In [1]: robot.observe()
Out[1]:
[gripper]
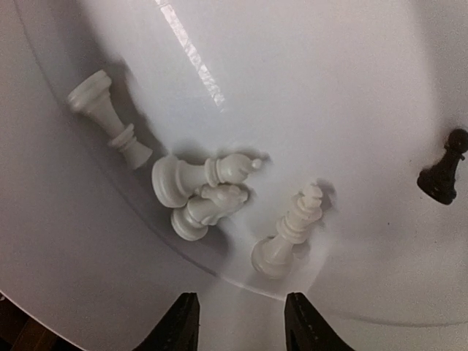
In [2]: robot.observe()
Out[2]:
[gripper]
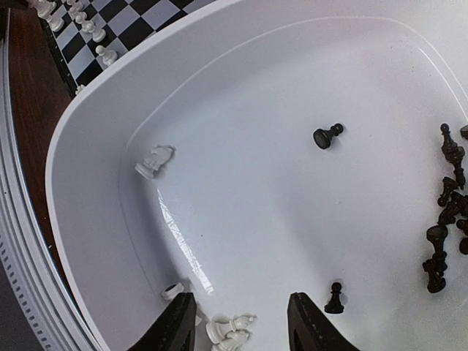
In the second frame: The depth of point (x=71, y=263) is 0.13 meters.
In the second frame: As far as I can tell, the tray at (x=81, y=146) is 0.15 meters from the camera.
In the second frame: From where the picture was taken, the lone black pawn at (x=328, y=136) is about 0.17 meters away.
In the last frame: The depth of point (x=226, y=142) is 0.19 meters.
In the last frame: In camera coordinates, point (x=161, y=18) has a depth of 0.20 meters.
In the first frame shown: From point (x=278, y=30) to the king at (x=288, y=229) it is 0.07 meters.
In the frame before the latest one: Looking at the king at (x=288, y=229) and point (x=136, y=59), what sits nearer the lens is point (x=136, y=59).
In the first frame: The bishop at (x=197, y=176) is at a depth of 0.09 meters.
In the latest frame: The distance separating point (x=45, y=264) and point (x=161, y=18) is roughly 0.30 meters.
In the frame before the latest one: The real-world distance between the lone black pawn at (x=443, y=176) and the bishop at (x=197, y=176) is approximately 0.09 meters.
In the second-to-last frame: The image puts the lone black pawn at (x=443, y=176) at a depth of 0.06 meters.
